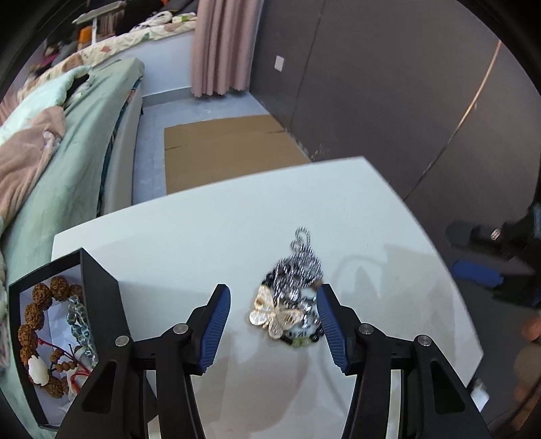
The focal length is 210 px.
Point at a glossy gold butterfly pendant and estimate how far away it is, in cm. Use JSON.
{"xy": [279, 319], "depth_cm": 14.7}
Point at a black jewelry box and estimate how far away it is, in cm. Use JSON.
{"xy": [108, 324], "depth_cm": 9.3}
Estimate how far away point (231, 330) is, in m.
0.14
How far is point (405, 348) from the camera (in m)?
0.06
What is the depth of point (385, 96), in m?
0.49
